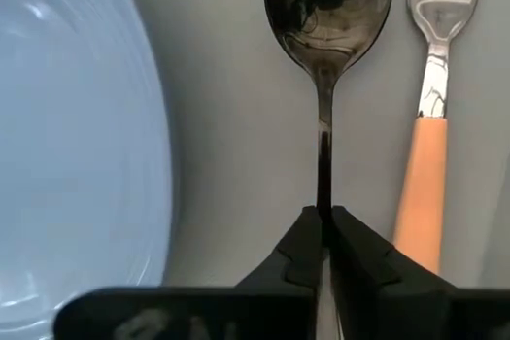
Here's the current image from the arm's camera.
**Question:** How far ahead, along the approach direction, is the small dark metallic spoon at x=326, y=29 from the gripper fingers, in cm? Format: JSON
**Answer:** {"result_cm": 1.2}

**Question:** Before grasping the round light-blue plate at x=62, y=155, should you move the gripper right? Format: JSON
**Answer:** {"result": false}

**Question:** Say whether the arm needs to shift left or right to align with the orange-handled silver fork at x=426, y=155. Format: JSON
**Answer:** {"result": "right"}

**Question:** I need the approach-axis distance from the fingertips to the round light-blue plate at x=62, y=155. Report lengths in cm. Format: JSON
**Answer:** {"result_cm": 3.6}

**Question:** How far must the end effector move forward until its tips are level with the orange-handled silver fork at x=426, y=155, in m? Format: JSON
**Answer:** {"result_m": 0.005}

